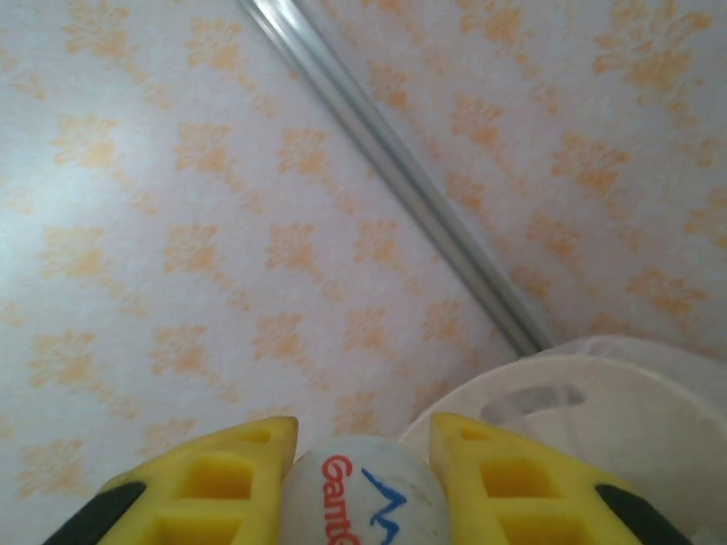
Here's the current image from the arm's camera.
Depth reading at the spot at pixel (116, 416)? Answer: 0.399 meters.
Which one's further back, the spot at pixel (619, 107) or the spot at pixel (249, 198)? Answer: The spot at pixel (249, 198).
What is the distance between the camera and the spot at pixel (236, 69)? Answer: 0.416 meters.
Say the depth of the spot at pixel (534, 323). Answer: 0.517 meters.
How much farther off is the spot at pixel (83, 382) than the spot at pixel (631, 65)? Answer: 0.158 meters.
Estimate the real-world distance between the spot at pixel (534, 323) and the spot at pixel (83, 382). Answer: 0.465 meters.
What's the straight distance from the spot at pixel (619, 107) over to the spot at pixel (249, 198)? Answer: 0.315 meters.
